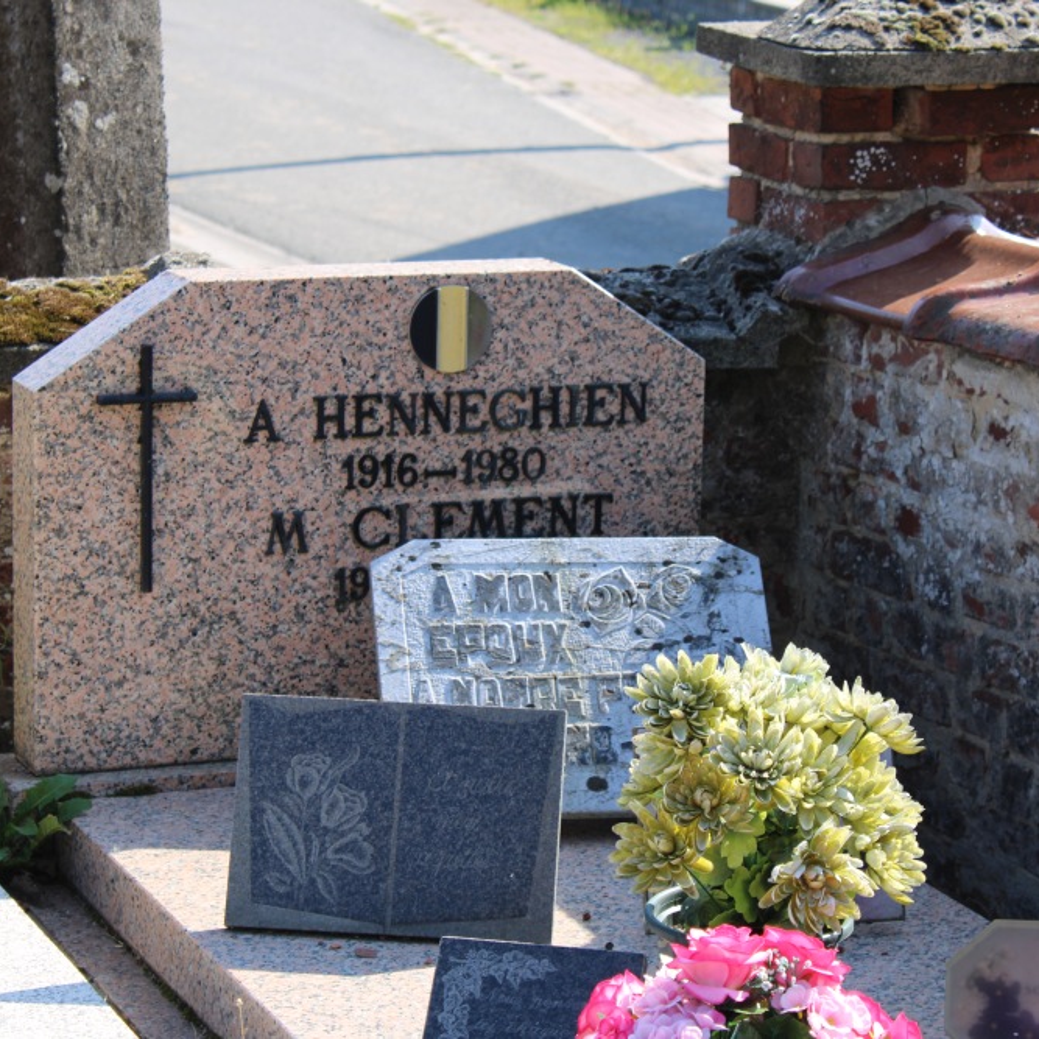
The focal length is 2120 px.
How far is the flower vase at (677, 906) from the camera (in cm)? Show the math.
Endpoints: (644, 912), (854, 929)
Actual size ≈ 35.3 cm
Size in pixels = √((854 − 644)² + (929 − 912)²) = 211 px
Distance from the camera = focal length × actual size ÷ size in pixels = 2120 × 35.3 ÷ 211 = 354.7 cm
